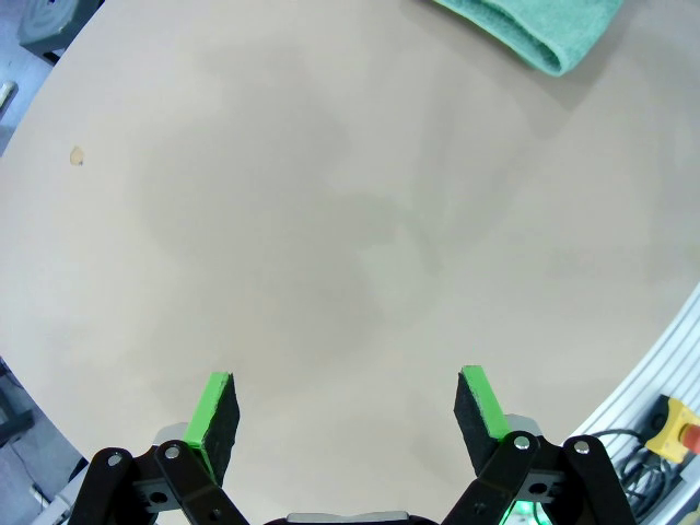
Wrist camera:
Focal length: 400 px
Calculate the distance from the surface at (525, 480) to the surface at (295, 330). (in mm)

226 millimetres

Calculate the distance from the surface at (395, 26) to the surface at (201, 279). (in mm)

245 millimetres

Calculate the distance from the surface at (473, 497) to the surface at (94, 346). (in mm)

352 millimetres

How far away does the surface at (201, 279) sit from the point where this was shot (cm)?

29.5 centimetres

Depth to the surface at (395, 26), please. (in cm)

26.0 centimetres

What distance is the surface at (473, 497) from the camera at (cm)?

7.5 centimetres

